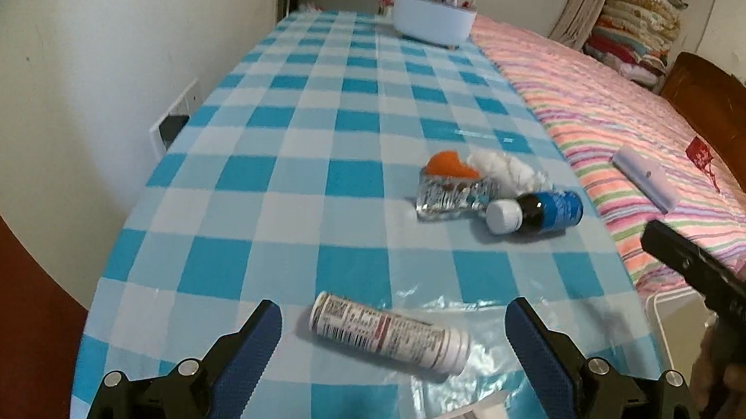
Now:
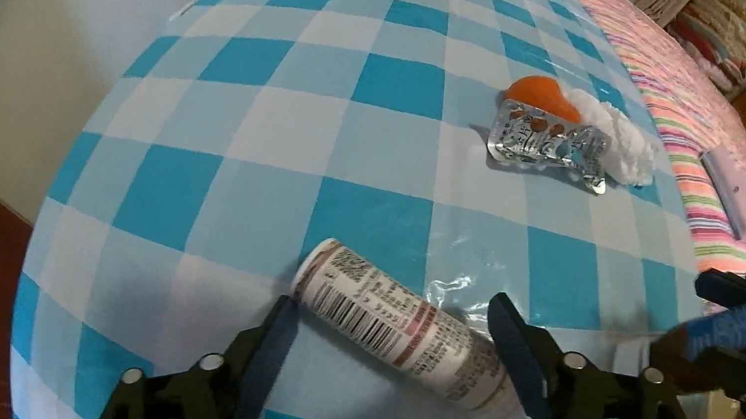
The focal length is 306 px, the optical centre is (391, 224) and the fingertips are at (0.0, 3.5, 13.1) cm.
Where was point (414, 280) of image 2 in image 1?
[386, 295]
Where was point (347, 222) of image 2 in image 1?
[340, 270]
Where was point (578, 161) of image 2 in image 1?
[485, 202]
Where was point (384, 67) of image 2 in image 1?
[341, 169]
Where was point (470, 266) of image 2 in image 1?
[418, 280]
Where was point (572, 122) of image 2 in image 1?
[473, 178]
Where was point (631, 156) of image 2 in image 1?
[522, 185]
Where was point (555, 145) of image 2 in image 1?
[464, 196]
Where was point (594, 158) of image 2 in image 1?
[494, 197]
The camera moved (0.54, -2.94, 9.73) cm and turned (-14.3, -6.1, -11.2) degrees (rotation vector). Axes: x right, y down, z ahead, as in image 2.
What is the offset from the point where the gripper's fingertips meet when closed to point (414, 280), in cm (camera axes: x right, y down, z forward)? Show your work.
Match in image 1: (386, 295)
Lens distortion: small
With the camera's turn undone = (386, 295) rotated by (14.3, 6.1, 11.2) degrees = (412, 219)
Shift in y = 219 - 280 = -61 px
Pixels from centre = 219 - 224 = -5 px
Depth = (focal length · move down - pixels from centre · move ahead) / shift = (306 · (-2.94) - (-5) · 9.73) / (-61) = (-899.64 - (-48.65)) / (-61) = -850.99 / (-61) = 14.0 cm
Right of the camera = (x - centre x) · depth / focal length = (414 - 391) · 14.0 / 306 = 1.1 cm
Down from the camera = (y - centre y) · depth / focal length = (280 - 224) · 14.0 / 306 = 2.6 cm
Offset = (right, down, depth) - fingertips = (1.1, 2.6, 14.0) - (0.0, 3.5, 13.1) = (1.1, -0.9, 0.9) cm
Is that point where the fingertips would close? maybe
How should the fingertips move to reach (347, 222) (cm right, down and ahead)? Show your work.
Match in image 1: (340, 270)
Lens distortion: small
With the camera's turn undone = (340, 270) rotated by (14.3, 6.1, 11.2) degrees = (373, 186)
Shift in y = 186 - 222 = -36 px
Pixels from centre = 186 - 224 = -38 px
Depth = (focal length · move down - pixels from centre · move ahead) / shift = (306 · (-2.94) - (-38) · 9.73) / (-36) = (-899.64 - (-369.74)) / (-36) = -529.9 / (-36) = 14.7 cm
Right of the camera = (x - centre x) · depth / focal length = (347 - 391) · 14.7 / 306 = -2.1 cm
Down from the camera = (y - centre y) · depth / focal length = (222 - 224) · 14.7 / 306 = -0.1 cm
Offset = (right, down, depth) - fingertips = (-2.1, -0.1, 14.7) - (0.0, 3.5, 13.1) = (-2.1, -3.6, 1.6) cm
Is that point where the fingertips would close? no
